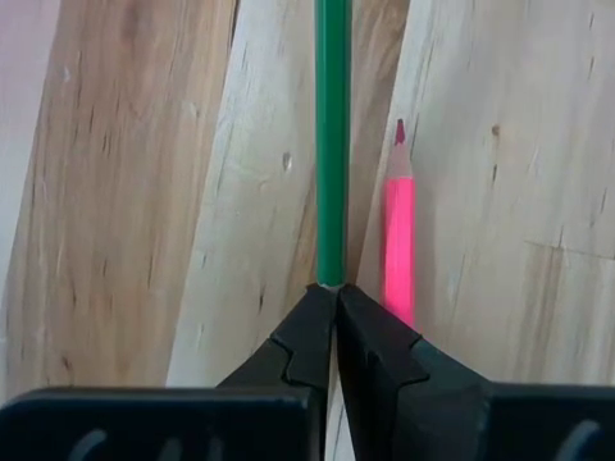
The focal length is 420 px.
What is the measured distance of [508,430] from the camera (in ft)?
0.121

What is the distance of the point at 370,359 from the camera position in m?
0.072

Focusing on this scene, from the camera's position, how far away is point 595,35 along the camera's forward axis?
0.381ft

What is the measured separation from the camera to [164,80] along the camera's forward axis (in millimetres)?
105

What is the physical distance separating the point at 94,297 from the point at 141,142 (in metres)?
0.041

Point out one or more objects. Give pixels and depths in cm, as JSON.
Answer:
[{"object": "pink pencil", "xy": [399, 242], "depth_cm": 10.8}, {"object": "green pencil", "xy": [332, 141], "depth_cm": 9.5}]

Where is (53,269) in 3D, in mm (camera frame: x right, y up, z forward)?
(-65, -10, 103)

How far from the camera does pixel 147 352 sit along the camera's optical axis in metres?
0.106

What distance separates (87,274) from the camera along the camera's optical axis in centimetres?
10.4

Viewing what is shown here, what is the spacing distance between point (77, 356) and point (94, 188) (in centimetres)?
4.3

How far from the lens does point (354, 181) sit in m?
0.110

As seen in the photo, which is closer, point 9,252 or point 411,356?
point 411,356

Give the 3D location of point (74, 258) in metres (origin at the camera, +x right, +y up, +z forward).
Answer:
(-0.059, -0.007, 0.104)

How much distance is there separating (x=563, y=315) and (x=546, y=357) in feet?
0.042

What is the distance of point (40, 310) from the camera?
103 millimetres

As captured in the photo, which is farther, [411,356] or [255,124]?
[255,124]
